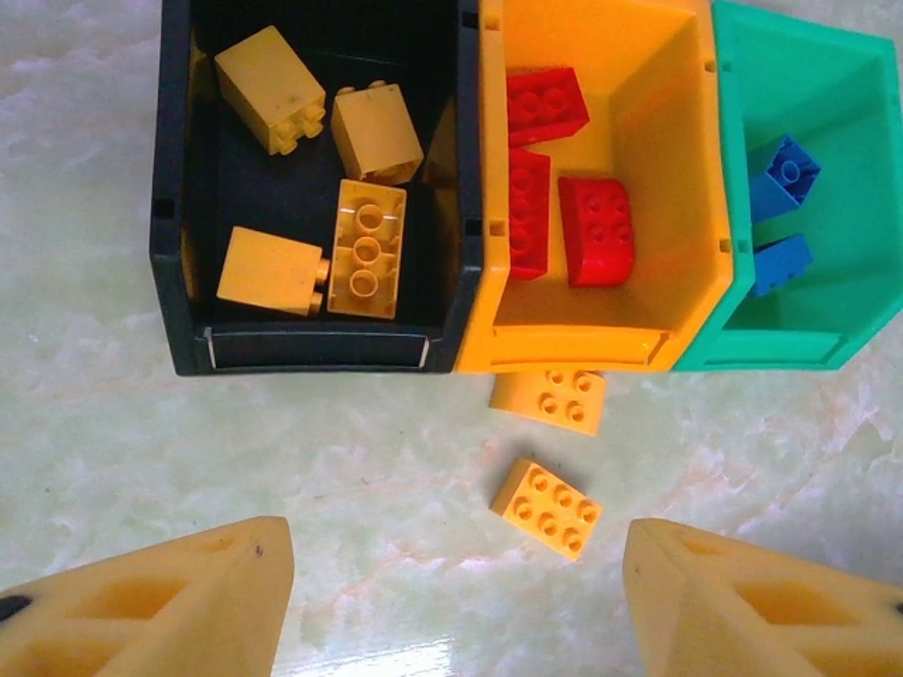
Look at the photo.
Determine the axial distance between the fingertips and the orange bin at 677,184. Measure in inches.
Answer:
8.4 inches
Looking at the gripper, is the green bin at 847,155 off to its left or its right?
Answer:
right
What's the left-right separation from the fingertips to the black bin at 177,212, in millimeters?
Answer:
98 millimeters to the left
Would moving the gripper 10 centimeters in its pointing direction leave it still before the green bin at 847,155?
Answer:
yes
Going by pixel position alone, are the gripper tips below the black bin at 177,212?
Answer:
yes
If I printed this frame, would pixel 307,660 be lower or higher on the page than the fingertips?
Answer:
lower
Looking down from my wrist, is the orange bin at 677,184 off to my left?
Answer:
no
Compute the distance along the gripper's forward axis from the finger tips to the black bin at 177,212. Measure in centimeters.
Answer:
11.7 centimeters
